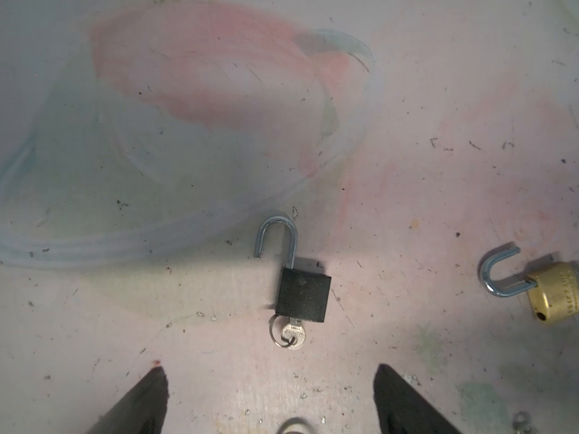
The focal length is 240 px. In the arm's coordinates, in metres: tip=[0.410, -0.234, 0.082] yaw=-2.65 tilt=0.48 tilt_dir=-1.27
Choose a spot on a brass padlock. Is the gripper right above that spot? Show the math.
Brass padlock: at (556, 291)
Going straight down, the gripper lands at: (255, 317)
Error right in the picture: about 0.208 m
Error up in the picture: about 0.015 m
Picture right, in the arm's axes = (cos(yaw), sin(yaw)) = (cos(-2.65), sin(-2.65)) = (-0.882, -0.472)
Picture up, in the arm's axes = (-sin(yaw), cos(yaw)) = (0.472, -0.882)
Move = error right * picture right + error up * picture up = 0.208 * (-0.882, -0.472) + 0.015 * (0.472, -0.882) = (-0.176, -0.111) m
Goal = tip + move = (0.410, -0.234) + (-0.176, -0.111) = (0.234, -0.345) m
Length of the move = sqrt((-0.176)^2 + (-0.111)^2) = 0.208 m
Lined up (within 0.02 m)? 0.208 >= 0.02, so no
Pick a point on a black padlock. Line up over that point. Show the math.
Black padlock: at (302, 297)
Going straight down, the gripper lands at: (255, 317)
Error right in the picture: about 0.028 m
Error up in the picture: about 0.014 m
Picture right, in the arm's axes = (cos(yaw), sin(yaw)) = (cos(-2.65), sin(-2.65)) = (-0.882, -0.472)
Picture up, in the arm's axes = (-sin(yaw), cos(yaw)) = (0.472, -0.882)
Move = error right * picture right + error up * picture up = 0.028 * (-0.882, -0.472) + 0.014 * (0.472, -0.882) = (-0.018, -0.026) m
Goal = tip + move = (0.410, -0.234) + (-0.018, -0.026) = (0.392, -0.260) m
Length of the move = sqrt((-0.018)^2 + (-0.026)^2) = 0.032 m
Already lined up (within 0.02 m)? 0.032 >= 0.02, so no
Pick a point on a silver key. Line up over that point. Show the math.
Silver key: at (293, 334)
Going straight down, the gripper lands at: (255, 317)
Error right in the picture: about 0.023 m
Error up in the picture: about -0.009 m
Picture right, in the arm's axes = (cos(yaw), sin(yaw)) = (cos(-2.65), sin(-2.65)) = (-0.882, -0.472)
Picture up, in the arm's axes = (-sin(yaw), cos(yaw)) = (0.472, -0.882)
Move = error right * picture right + error up * picture up = 0.023 * (-0.882, -0.472) + (-0.009) * (0.472, -0.882) = (-0.025, -0.003) m
Goal = tip + move = (0.410, -0.234) + (-0.025, -0.003) = (0.385, -0.237) m
Length of the move = sqrt((-0.025)^2 + (-0.003)^2) = 0.025 m
Already lined up (within 0.02 m)? 0.025 >= 0.02, so no
